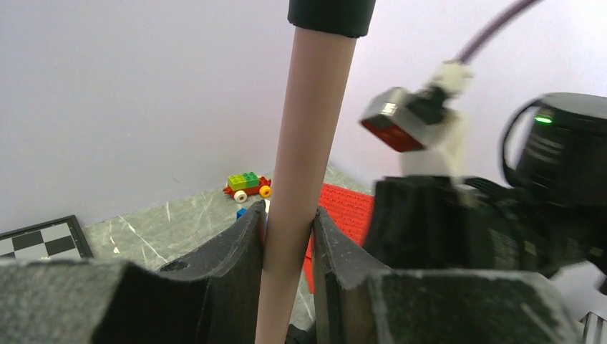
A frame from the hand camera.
Question: Of point (604, 174) and point (356, 232), which is a longer way from the camera?
Answer: point (356, 232)

Question: How far is point (367, 73) from me, looking through this camera?
Answer: 826 millimeters

Question: Could you estimate how far point (154, 130) is from the camera?
Answer: 581 millimeters

Question: What's the extra depth of point (220, 50) beyond point (447, 110)?
Answer: 400 millimeters

Question: What's the distance to point (75, 140) from the camera position?
Answer: 502 millimeters

Question: Distance from point (367, 73) to point (447, 110)?
Answer: 674 millimeters

Question: Between point (604, 174) and point (356, 232), how far is it?
Answer: 528 millimeters

